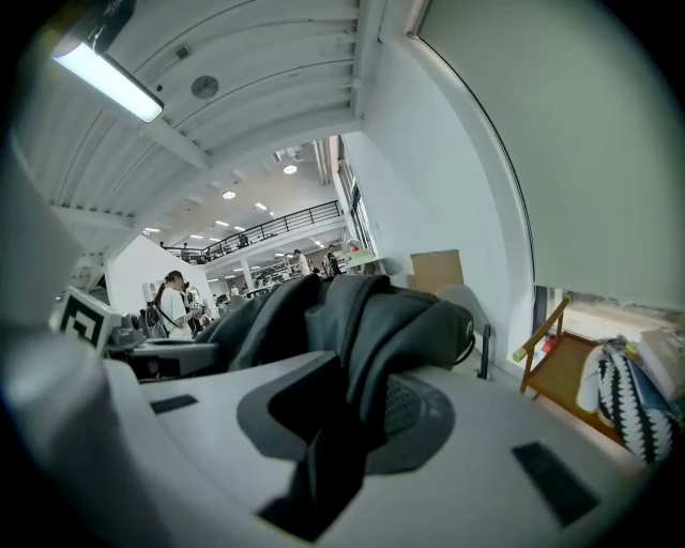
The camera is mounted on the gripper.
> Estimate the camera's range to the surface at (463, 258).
33.3 inches
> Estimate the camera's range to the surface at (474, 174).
22.4 inches
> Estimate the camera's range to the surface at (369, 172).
78.2 inches
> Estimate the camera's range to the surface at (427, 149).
31.7 inches
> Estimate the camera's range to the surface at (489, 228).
23.5 inches
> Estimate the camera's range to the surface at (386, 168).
57.6 inches
